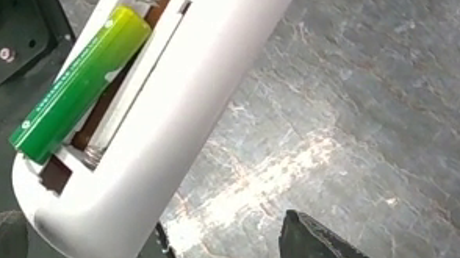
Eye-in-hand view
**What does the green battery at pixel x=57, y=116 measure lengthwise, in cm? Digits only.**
4.2

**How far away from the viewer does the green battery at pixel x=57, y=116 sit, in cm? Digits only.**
14.5

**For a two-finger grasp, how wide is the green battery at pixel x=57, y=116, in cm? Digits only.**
1.0

